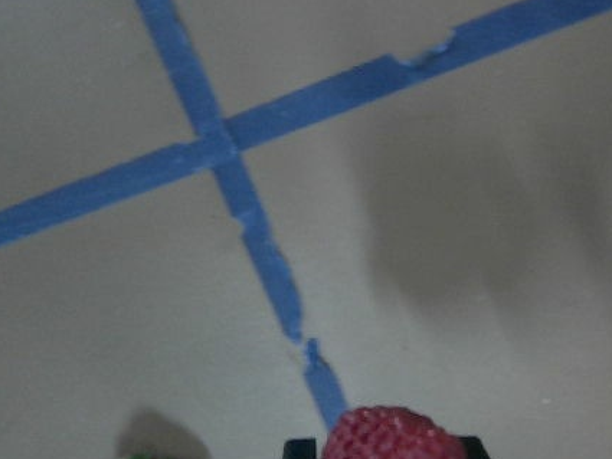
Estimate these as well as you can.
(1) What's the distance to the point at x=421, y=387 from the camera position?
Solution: 20.2 centimetres
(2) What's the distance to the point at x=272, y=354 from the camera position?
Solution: 20.7 centimetres
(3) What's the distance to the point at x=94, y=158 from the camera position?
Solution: 19.8 centimetres
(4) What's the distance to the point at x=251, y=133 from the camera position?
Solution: 18.7 centimetres
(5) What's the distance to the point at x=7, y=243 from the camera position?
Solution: 21.1 centimetres
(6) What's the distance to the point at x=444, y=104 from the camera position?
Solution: 17.6 centimetres
